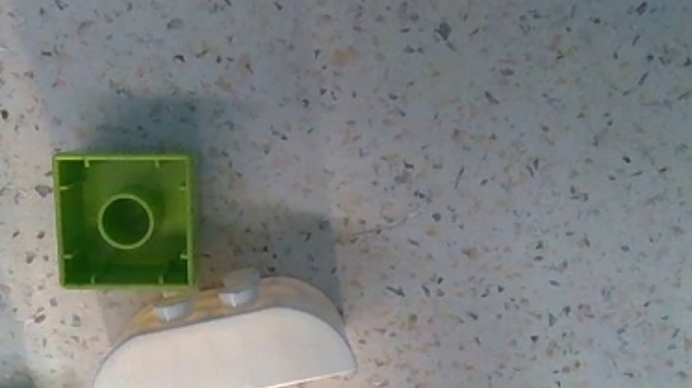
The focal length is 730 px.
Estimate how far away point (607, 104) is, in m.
0.189
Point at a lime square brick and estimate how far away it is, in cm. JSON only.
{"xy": [128, 218], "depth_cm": 17.6}
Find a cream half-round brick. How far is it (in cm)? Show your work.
Pixel: (223, 362)
Endpoints: (104, 361), (339, 314)
Size in the image = √((339 - 104)² + (361 - 314)²) = 240 px
True size ≈ 5.7 cm
Distance from the camera = focal length · true size / size in the image = 730 · 5.7 / 240 = 17.3 cm
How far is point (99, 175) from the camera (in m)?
0.178
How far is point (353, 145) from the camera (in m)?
0.189
